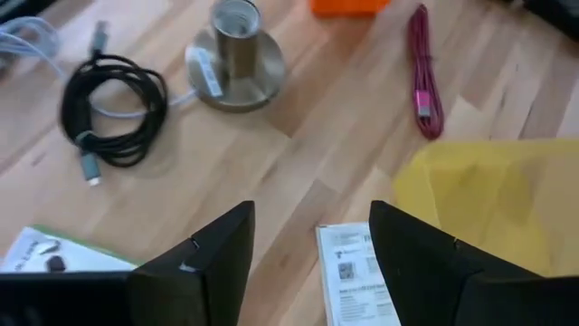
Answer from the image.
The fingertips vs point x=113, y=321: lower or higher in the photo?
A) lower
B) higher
B
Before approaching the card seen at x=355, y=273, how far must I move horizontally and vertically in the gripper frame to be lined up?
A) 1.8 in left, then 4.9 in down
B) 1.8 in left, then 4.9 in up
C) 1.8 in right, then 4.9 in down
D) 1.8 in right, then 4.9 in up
C
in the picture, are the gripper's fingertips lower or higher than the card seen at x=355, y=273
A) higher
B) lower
A
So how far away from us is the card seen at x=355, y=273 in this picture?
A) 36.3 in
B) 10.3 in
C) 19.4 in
B
